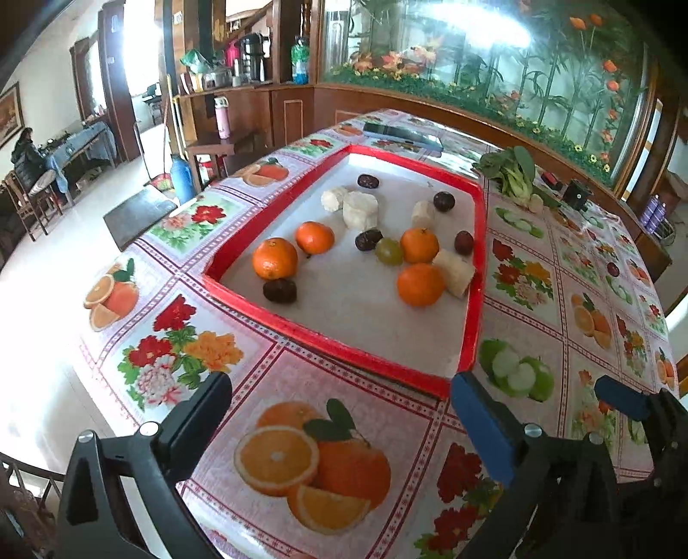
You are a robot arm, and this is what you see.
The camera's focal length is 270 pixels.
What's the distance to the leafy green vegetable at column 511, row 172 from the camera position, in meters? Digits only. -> 0.351
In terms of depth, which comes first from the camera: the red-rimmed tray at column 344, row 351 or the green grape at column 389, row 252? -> red-rimmed tray
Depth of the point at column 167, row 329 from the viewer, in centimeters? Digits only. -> 17.7
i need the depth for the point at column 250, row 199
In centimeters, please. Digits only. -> 28.3
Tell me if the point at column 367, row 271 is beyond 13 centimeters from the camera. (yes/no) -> Yes.
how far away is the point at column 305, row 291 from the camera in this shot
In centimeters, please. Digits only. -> 21.0
